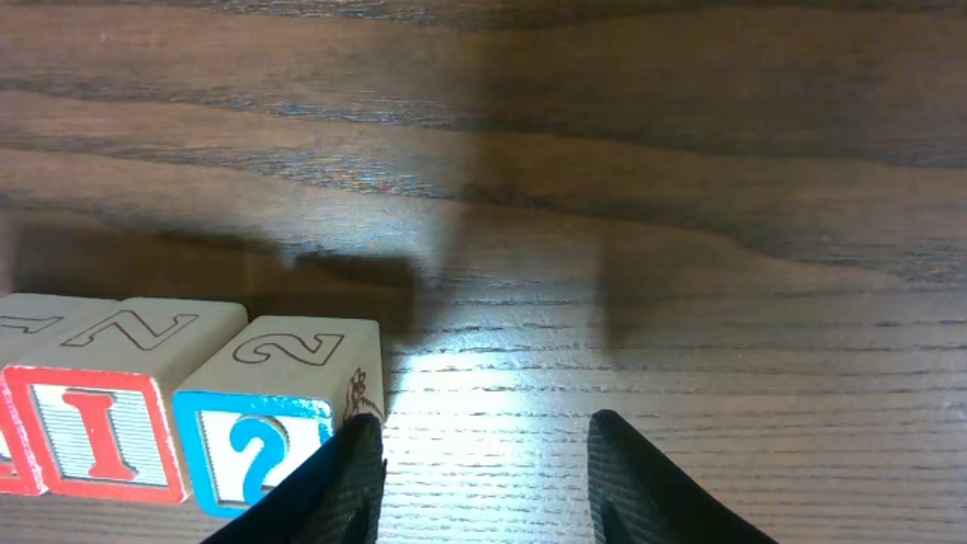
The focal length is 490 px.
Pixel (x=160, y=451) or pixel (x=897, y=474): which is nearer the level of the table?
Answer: pixel (x=897, y=474)
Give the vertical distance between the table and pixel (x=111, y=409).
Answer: 3.0 cm
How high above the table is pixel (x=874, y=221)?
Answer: 0.0 cm
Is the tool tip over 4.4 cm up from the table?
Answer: nope
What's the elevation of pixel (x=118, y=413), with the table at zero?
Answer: 3.0 cm
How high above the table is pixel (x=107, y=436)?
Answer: 3.1 cm
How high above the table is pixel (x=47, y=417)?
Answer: 3.0 cm
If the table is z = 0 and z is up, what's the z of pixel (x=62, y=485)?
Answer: 3.0 cm
